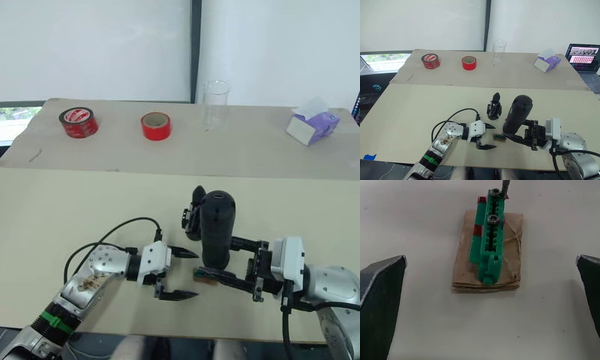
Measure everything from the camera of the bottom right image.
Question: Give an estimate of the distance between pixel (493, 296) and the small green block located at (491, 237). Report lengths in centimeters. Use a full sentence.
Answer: A straight line from pixel (493, 296) to the small green block located at (491, 237) would be 2.3 centimeters long.

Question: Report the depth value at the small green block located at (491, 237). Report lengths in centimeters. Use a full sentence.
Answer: The estimated depth of the small green block located at (491, 237) from the camera is 9.8 centimeters.

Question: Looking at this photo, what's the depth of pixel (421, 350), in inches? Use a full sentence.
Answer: The estimated depth of pixel (421, 350) from the camera is 3.4 inches.

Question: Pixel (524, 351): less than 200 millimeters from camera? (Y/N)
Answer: Y.

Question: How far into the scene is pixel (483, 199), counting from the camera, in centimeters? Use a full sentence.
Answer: The estimated depth of pixel (483, 199) from the camera is 11.6 centimeters.

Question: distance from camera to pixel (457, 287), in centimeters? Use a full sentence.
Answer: In camera coordinates, pixel (457, 287) has a depth of 10.0 centimeters.

